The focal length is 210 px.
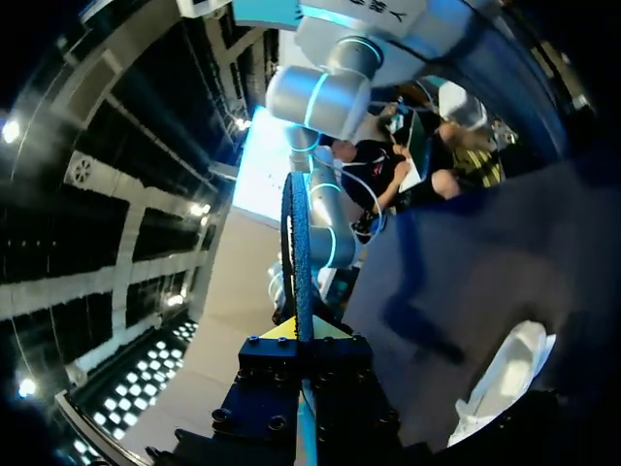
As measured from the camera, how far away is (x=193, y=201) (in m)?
7.365

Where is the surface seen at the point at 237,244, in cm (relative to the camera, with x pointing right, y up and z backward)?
(-81.7, -7.4, -225.7)

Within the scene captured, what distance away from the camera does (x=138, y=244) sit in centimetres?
495.8

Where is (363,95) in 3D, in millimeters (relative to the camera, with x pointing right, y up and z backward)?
(97, 253, -292)

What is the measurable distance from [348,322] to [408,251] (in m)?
0.457

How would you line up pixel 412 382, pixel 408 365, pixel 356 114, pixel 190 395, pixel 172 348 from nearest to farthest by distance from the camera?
pixel 356 114 < pixel 412 382 < pixel 408 365 < pixel 190 395 < pixel 172 348

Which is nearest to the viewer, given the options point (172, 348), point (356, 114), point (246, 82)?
point (356, 114)

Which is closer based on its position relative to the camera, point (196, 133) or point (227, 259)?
point (227, 259)

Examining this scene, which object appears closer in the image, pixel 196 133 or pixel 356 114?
pixel 356 114

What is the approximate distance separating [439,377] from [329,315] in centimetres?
32.3

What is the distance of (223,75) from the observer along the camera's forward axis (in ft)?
17.328

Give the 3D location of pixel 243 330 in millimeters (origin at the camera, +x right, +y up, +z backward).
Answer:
(-845, -1197, -2366)

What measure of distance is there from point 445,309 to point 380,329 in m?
0.292

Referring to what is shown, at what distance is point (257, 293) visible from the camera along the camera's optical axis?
2335 millimetres

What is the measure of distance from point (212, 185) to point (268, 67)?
19.150ft

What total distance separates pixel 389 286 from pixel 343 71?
0.692 meters

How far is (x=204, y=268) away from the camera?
868.0 cm

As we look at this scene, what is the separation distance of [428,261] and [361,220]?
1.090 m

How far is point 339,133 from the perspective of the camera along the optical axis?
332 mm

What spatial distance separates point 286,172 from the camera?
1775 mm

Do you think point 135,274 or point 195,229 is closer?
point 135,274

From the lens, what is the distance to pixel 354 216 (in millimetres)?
2017

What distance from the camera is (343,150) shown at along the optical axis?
128.0cm
